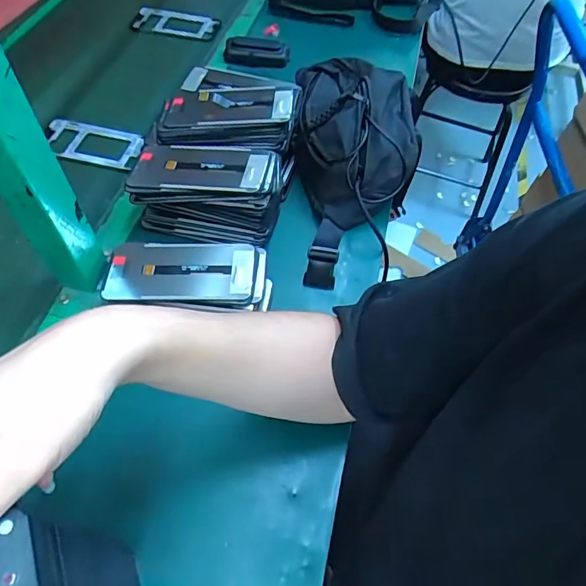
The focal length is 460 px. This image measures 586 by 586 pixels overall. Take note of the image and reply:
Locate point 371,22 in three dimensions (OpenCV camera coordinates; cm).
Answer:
(14.8, -50.9, 87.5)

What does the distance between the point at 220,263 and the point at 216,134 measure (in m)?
0.176

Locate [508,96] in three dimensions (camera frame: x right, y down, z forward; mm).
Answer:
(654, -596, 1410)

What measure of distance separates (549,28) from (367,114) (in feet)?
1.794

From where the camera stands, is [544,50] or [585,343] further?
[544,50]

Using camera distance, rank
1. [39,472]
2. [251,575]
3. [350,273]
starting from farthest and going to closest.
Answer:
[350,273] → [251,575] → [39,472]

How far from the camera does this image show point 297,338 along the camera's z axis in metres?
0.355

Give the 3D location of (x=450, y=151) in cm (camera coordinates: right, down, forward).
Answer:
(64.3, -57.9, 190.0)

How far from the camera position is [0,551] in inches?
8.37

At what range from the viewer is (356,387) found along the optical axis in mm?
386

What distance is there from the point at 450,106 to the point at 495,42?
1.660ft

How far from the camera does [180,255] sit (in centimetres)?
51.0

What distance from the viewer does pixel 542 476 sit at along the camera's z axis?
23.8cm

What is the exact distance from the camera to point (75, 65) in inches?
38.87

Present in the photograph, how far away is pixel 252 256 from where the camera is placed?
506 millimetres

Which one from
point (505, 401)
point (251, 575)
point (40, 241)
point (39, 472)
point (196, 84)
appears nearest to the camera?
point (39, 472)

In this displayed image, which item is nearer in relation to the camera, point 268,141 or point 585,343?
point 585,343

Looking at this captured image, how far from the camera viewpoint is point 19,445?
0.211 m

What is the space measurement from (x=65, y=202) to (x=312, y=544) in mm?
383

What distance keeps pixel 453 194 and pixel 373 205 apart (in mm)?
1341

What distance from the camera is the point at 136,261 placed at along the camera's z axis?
508 millimetres

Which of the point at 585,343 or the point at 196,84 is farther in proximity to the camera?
the point at 196,84

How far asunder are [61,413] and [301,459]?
0.870 ft
